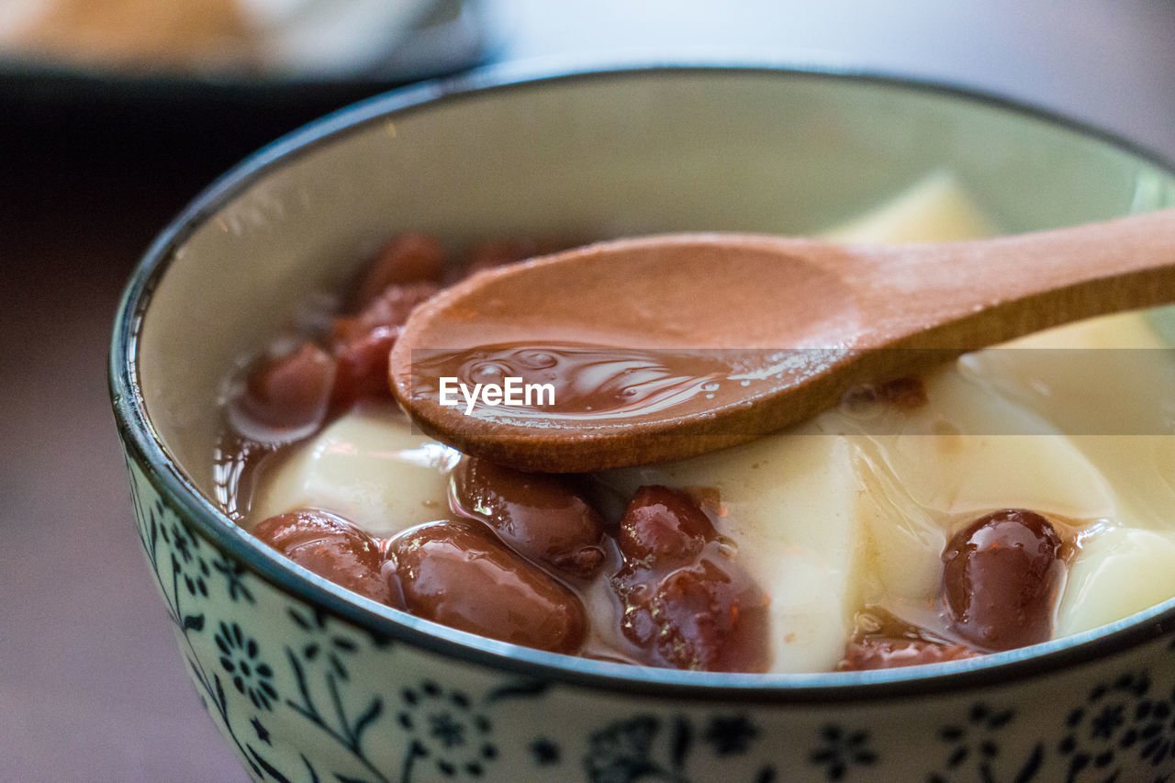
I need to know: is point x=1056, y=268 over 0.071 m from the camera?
yes
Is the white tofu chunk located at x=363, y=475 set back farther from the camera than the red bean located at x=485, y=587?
yes
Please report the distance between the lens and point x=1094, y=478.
It's 0.166 m away.
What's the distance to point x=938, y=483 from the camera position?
I'd estimate 0.164 m.
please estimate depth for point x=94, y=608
0.185 m from the camera.
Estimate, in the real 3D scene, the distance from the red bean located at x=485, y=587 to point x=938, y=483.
I'd say 0.048 m.
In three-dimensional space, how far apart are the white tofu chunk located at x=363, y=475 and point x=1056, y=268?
approx 0.075 m
